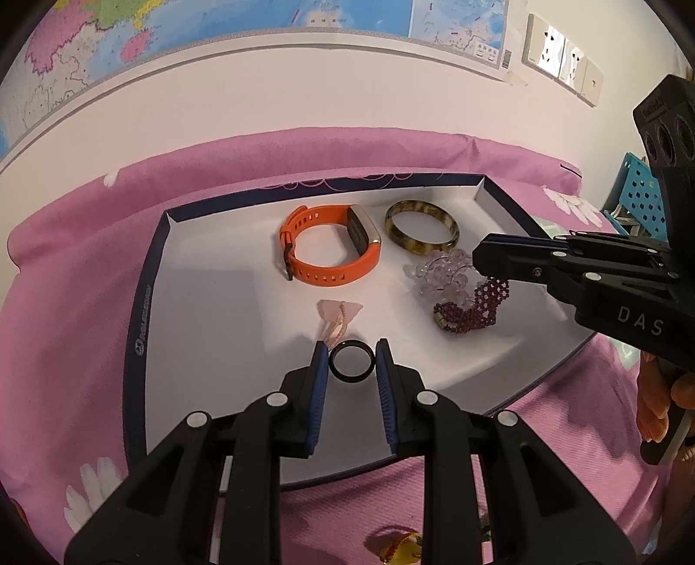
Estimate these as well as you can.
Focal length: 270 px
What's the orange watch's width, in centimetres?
6.0 centimeters
